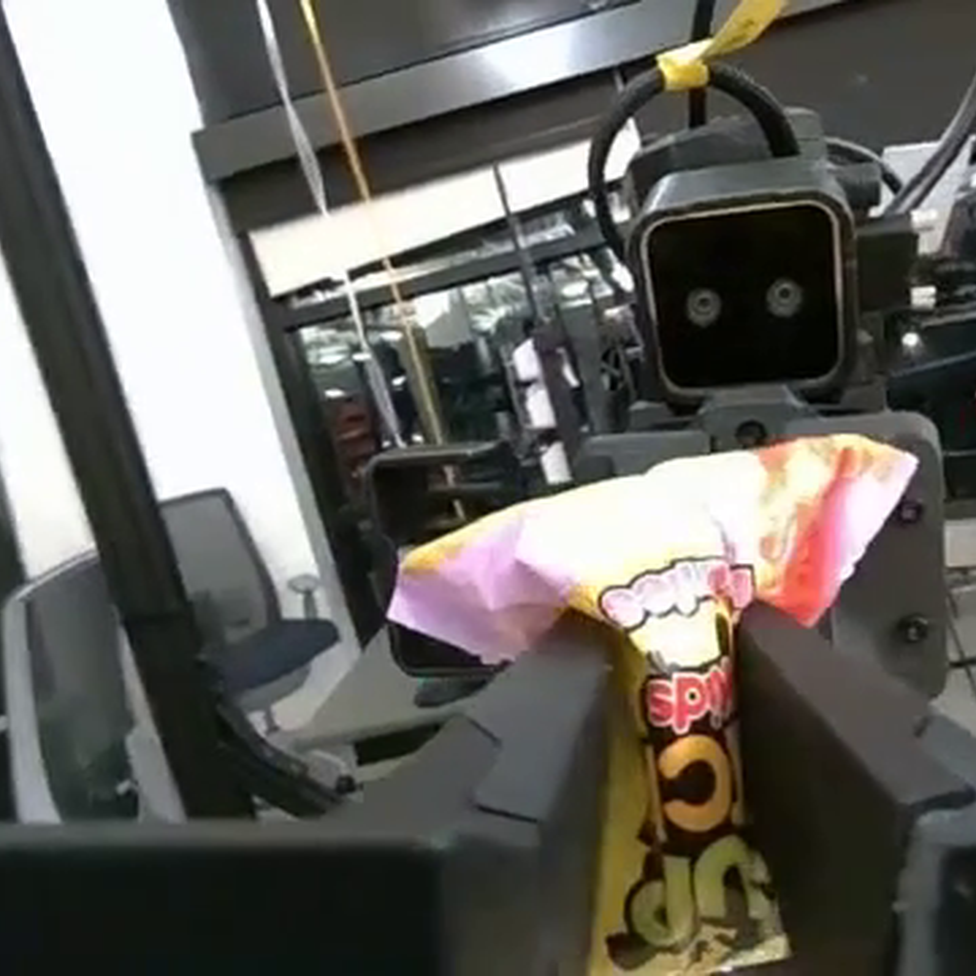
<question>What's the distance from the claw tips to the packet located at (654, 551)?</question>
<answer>1.4 cm</answer>
